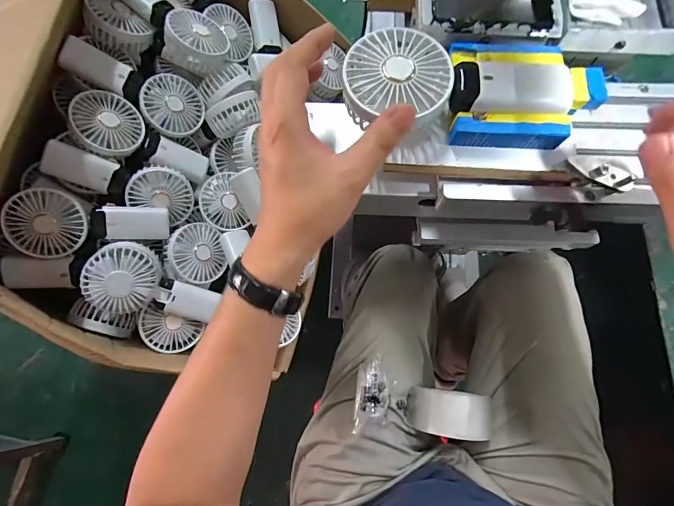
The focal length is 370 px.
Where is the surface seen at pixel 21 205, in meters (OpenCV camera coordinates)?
(-0.393, -0.059, 0.464)

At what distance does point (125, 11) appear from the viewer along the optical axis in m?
0.53

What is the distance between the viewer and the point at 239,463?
0.31 metres

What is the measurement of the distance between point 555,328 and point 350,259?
0.65 metres

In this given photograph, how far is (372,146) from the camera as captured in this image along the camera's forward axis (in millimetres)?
261

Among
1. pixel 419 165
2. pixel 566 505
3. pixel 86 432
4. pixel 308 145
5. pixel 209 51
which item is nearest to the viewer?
pixel 308 145

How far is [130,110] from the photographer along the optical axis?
0.53m

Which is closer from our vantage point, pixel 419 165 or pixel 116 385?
pixel 419 165

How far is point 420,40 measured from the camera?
312 mm

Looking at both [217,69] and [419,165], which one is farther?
[217,69]

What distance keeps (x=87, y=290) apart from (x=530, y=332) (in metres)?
0.55

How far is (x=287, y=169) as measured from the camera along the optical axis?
259 mm

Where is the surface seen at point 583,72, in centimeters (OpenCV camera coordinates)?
(20.4, -14.9, 30.8)

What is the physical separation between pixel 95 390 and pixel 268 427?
56.1 cm

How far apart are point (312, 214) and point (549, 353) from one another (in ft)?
1.18

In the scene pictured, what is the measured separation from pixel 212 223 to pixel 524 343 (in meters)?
0.46

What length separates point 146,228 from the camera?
1.696 ft

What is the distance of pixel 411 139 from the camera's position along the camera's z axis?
0.33 m

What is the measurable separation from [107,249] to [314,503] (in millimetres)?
405

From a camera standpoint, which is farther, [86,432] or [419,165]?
[86,432]

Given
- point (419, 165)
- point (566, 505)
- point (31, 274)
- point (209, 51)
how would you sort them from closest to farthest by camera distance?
point (419, 165)
point (566, 505)
point (31, 274)
point (209, 51)

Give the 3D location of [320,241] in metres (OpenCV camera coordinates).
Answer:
(-0.012, -0.009, 0.274)

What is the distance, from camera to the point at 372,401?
17.48 inches
